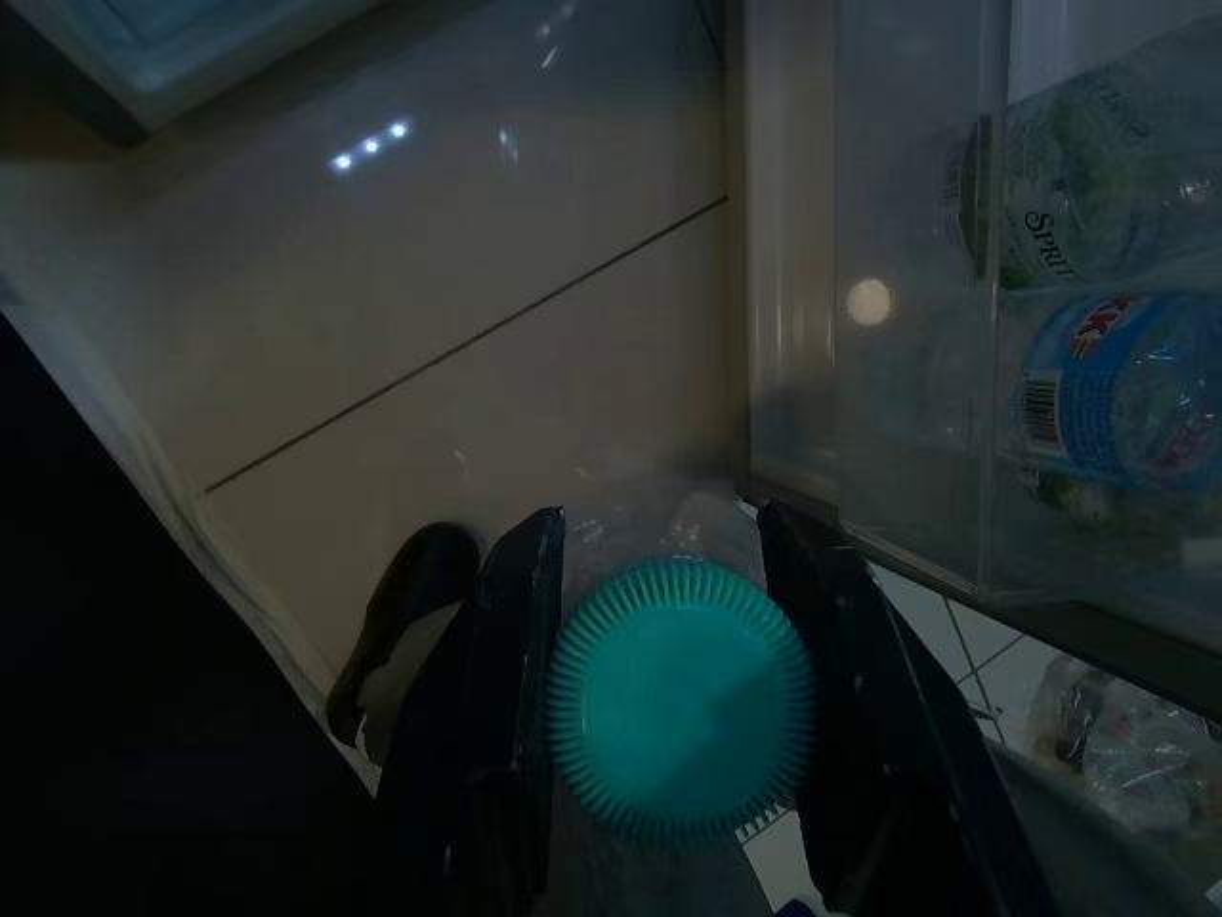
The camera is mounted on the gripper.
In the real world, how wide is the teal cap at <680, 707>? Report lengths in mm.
27 millimetres.
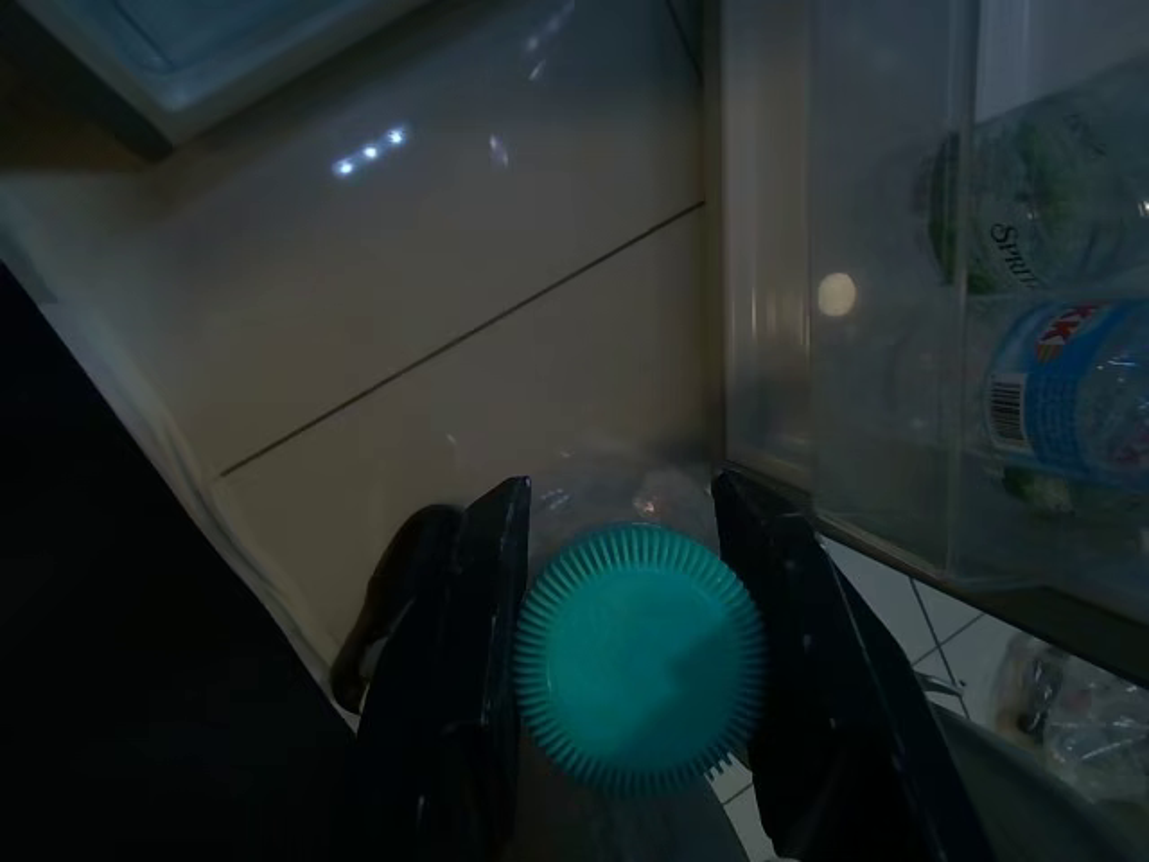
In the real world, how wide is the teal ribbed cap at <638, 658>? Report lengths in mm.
27 millimetres.
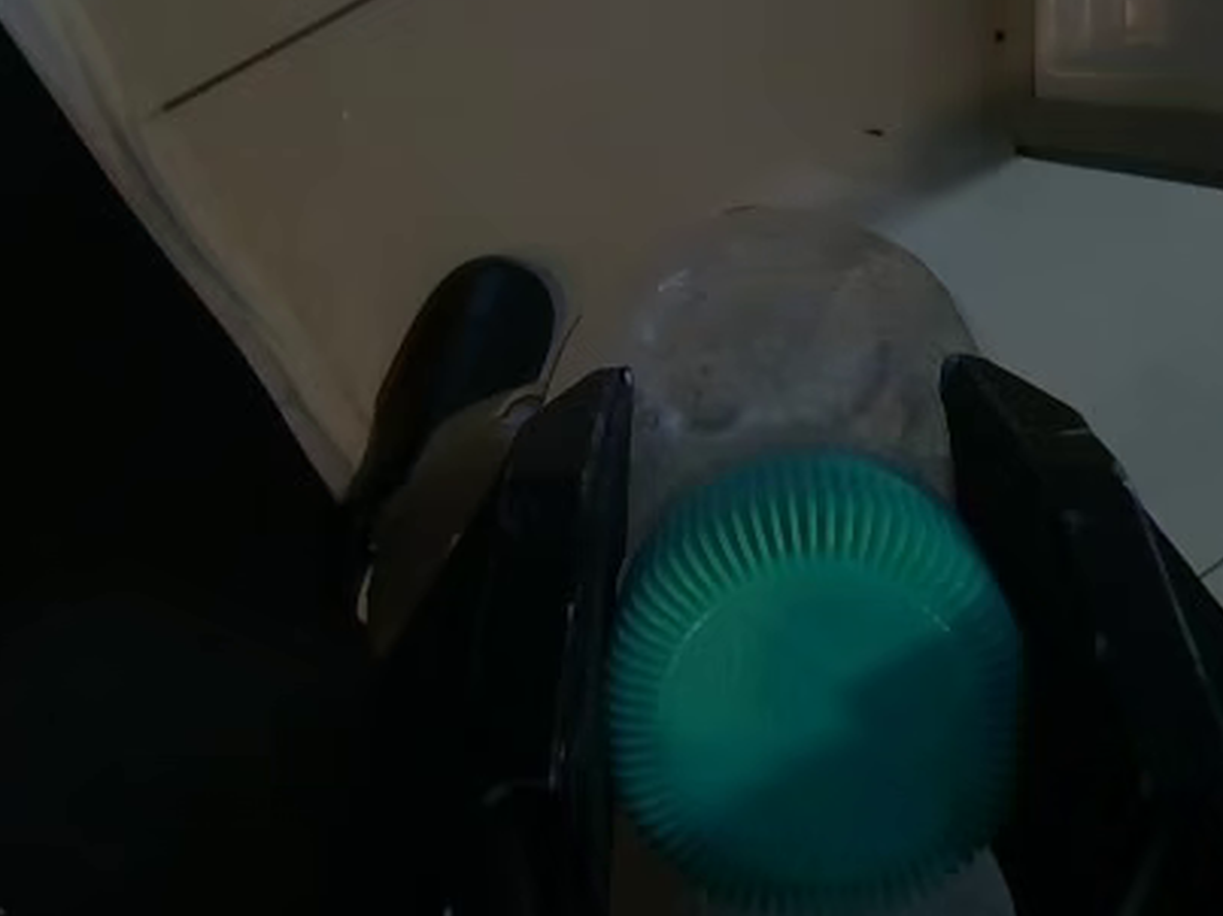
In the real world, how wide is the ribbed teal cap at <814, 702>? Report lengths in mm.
26 millimetres.
